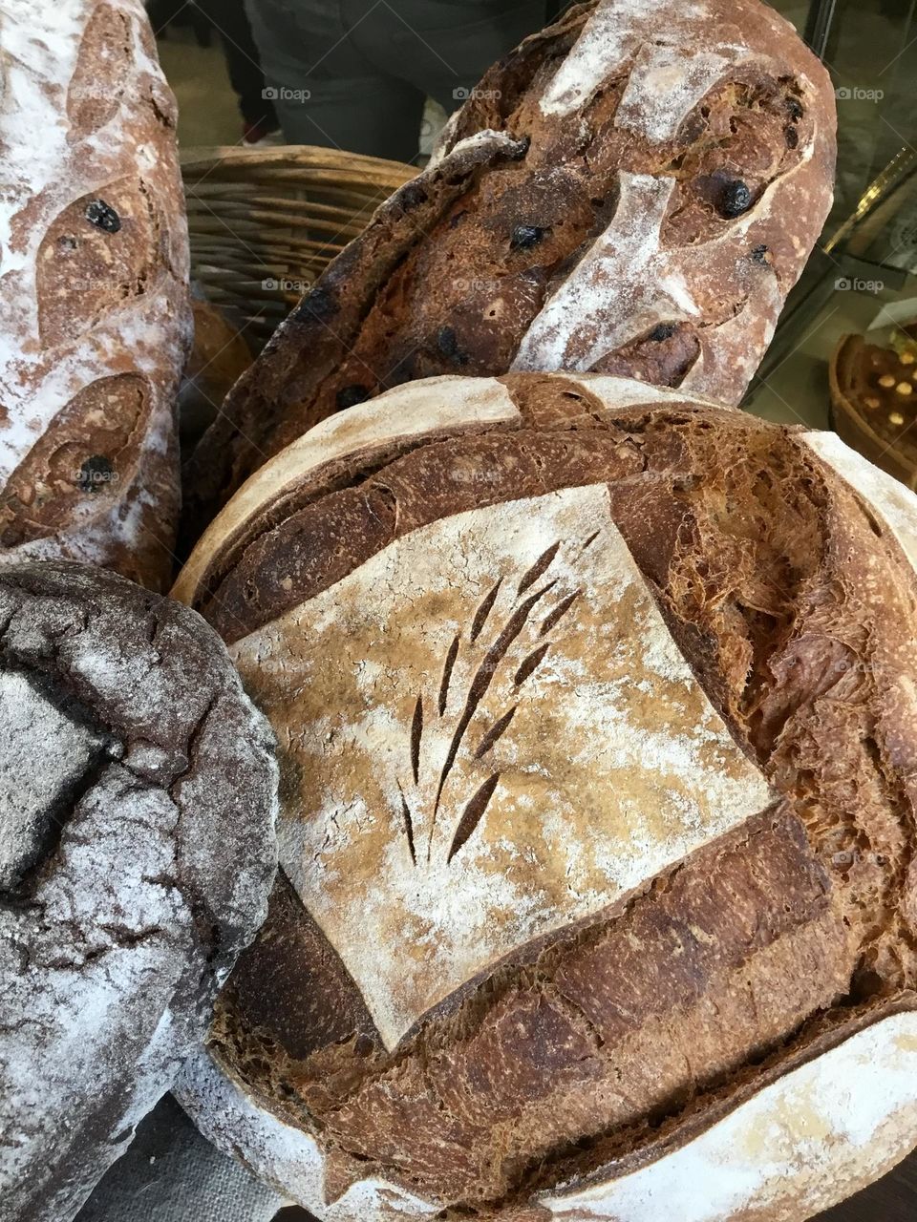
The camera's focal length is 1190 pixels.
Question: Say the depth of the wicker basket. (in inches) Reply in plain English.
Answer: 26.1 in, roughly.

